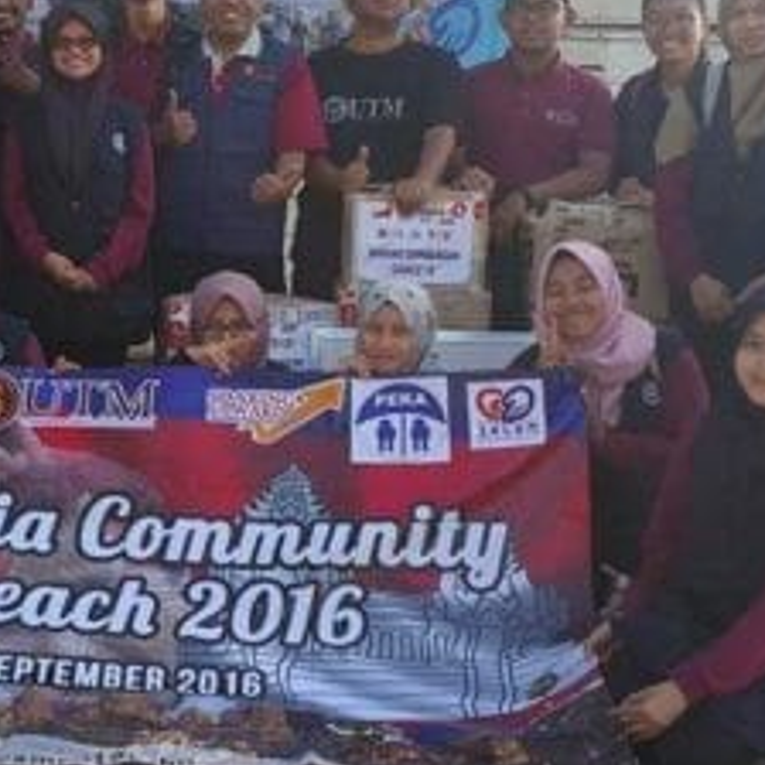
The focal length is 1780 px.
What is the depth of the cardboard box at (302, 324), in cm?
541.0
